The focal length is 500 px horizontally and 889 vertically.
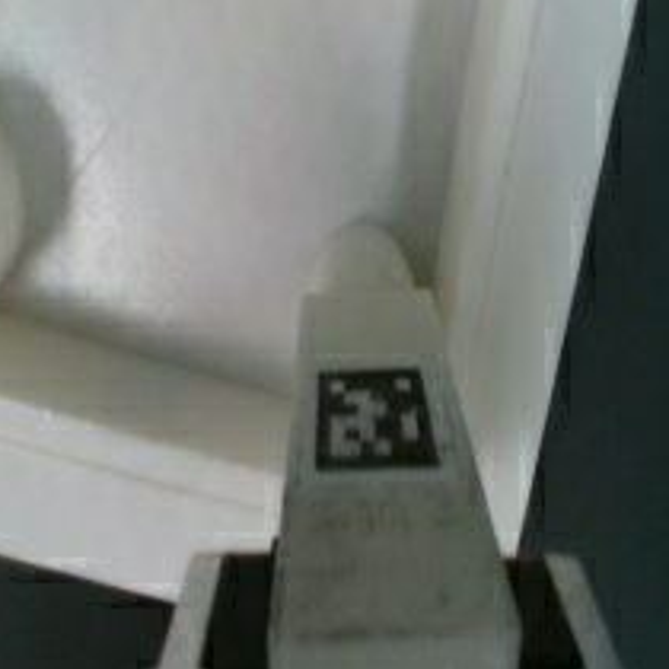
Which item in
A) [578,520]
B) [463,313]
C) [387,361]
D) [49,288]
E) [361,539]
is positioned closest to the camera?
[361,539]

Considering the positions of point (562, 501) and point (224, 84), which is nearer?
point (224, 84)

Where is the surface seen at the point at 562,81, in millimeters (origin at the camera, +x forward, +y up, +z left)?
(111, 32, -51)

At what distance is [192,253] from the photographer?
0.146 m

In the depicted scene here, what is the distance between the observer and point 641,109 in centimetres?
14.0

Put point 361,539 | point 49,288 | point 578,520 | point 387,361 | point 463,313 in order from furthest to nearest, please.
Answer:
point 578,520 → point 49,288 → point 463,313 → point 387,361 → point 361,539

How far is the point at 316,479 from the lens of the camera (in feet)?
0.234

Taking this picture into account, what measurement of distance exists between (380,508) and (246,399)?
88 millimetres

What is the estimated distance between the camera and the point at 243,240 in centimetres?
14.5

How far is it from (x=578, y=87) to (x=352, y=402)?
6.7cm

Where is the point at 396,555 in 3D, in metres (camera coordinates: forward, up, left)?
(0.063, -0.016, -0.008)

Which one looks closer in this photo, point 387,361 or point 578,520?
point 387,361

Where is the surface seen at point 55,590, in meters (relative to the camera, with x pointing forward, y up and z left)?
(0.173, -0.049, 0.094)

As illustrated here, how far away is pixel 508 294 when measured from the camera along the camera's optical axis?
0.400ft

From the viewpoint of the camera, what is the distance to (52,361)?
0.461ft

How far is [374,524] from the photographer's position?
0.066 metres

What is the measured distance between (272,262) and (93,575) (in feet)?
0.223

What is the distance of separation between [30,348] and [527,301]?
0.133 metres

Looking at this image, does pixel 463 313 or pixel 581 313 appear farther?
pixel 581 313

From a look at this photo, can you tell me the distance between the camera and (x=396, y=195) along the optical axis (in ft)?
0.467

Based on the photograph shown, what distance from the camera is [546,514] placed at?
0.551ft

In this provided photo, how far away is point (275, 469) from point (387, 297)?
43 mm
